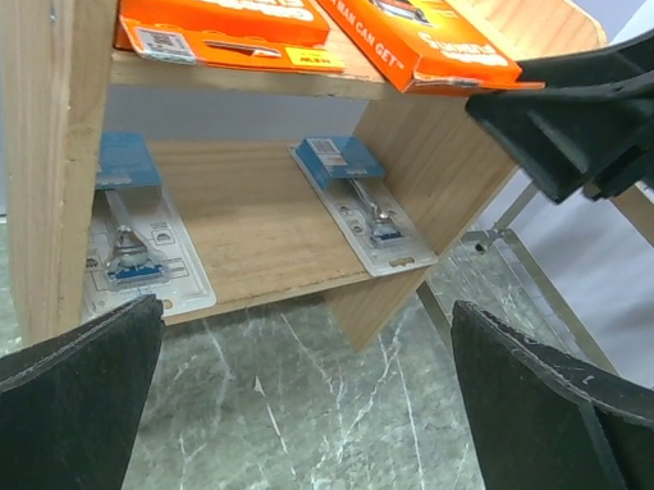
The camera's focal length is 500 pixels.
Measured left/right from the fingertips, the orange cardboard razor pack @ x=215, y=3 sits 4cm to the left.
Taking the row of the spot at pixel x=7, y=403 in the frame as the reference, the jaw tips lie above it.
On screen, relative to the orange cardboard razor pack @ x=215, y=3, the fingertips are lower.
